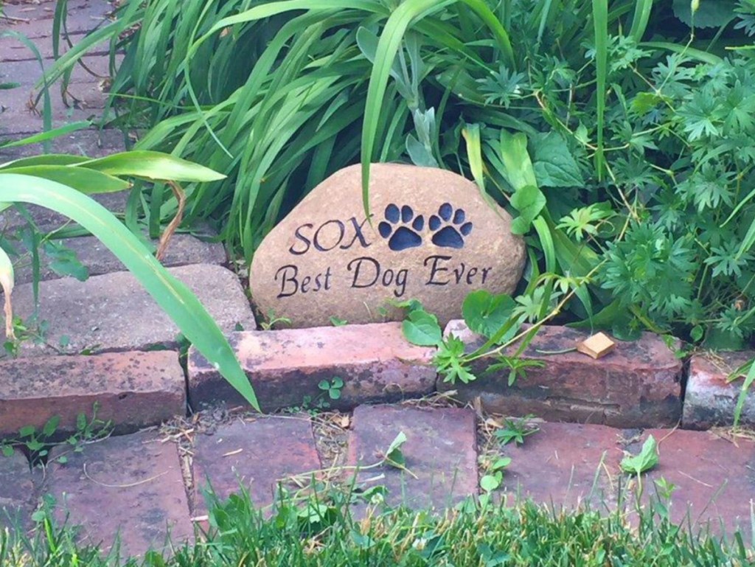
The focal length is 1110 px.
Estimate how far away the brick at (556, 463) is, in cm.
204.5
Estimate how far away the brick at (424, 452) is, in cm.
205.3
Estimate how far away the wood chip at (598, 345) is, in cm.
217.8
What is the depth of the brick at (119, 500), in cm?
194.5
